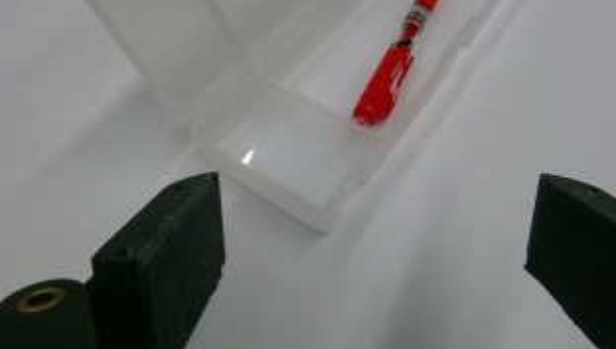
The point at 443,308 and the case near 316,164: which one is nearer to the camera? Answer in JSON.
Answer: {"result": "point at 443,308"}
What is the depth value of the red pen near 401,50? Report lengths in centimeters. No need to be exact. Answer in JSON.
Answer: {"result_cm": 22}
Which object has the greater depth, the point at 231,233 or the point at 121,83? Answer in JSON.
Answer: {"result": "point at 121,83"}
Estimate the real-world distance between the point at 310,164 and the red pen near 401,50. Report lengths in centimeters. No need to be exact. Answer in JSON.
Answer: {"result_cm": 8}
What's the spatial distance between the case near 316,164 and the point at 387,182? Report lengths in centimeters. No need to be exact. Answer in JSON.
Answer: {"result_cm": 3}
Is the camera more than 40 centimetres away from the point at 433,16? Answer in JSON.
Answer: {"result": false}
how far away is the point at 54,125 from the camera in this shot
Report lengths in centimeters. No need to be exact. Answer in JSON.
Answer: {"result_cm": 22}
